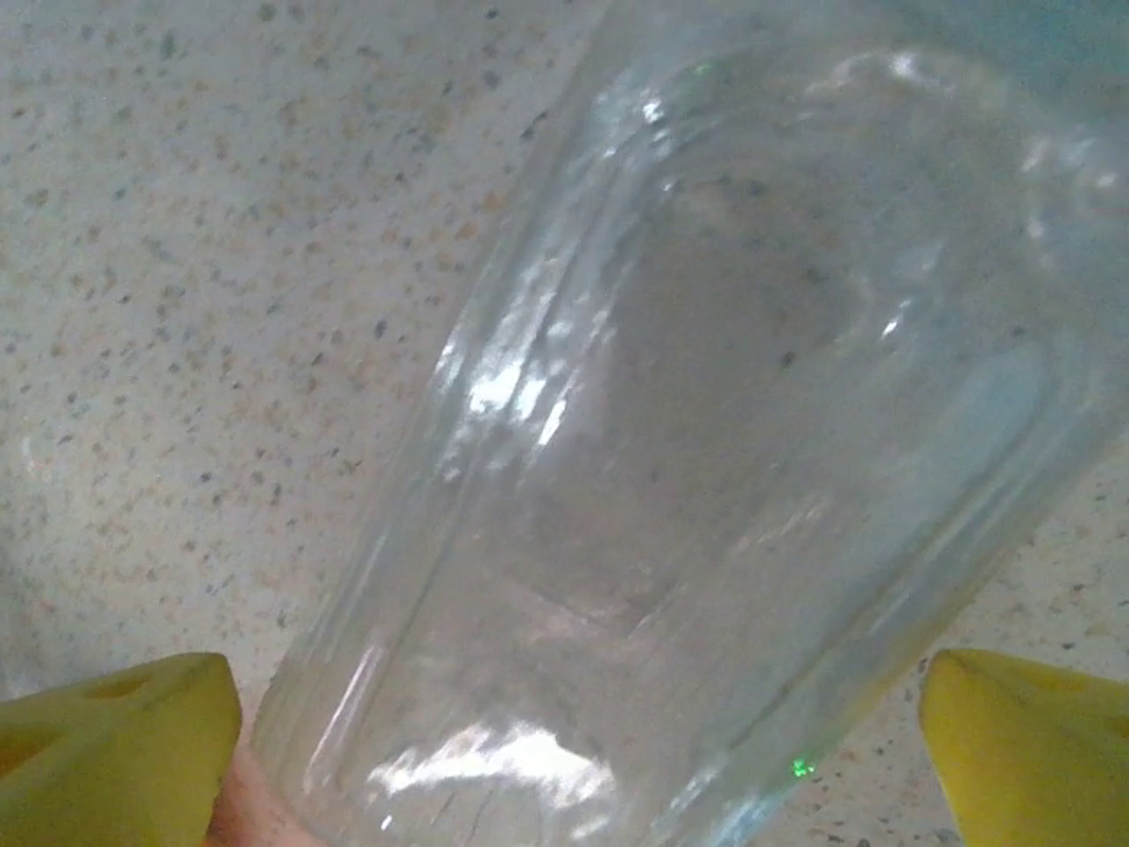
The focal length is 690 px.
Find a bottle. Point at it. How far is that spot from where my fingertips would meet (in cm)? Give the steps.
Where the fingertips would meet: at (577, 687), depth ≈ 9.3 cm
Bottle: at (782, 360), depth ≈ 10.8 cm
Ahead = object depth - fingertip depth = 10.8 - 9.3 = 1.5 cm
Right of the fingertips ≈ 3.2 cm
Down from the fingertips ≈ -4.6 cm
Distance = sqrt(ahead^2 + right^2 + down^2) = sqrt(1.5^2 + 3.2^2 + (-4.6)^2) = 5.8 cm
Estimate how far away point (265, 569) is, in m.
0.157
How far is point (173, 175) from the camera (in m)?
0.125
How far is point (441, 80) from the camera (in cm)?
10.6
